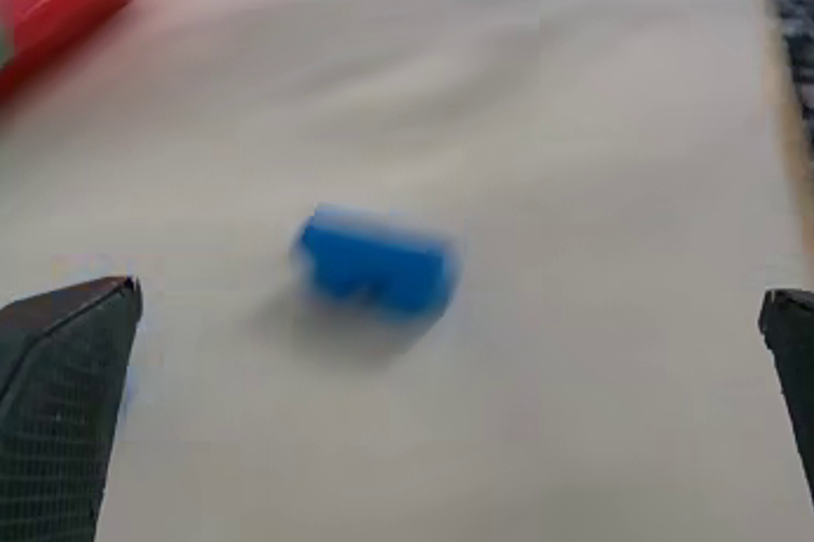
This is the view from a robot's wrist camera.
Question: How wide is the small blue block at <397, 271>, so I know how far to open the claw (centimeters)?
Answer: Maybe 1.7 centimeters.

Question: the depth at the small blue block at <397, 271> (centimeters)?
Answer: About 19.7 centimeters from the camera.

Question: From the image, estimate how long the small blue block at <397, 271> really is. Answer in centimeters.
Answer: I'd say 3.6 centimeters.

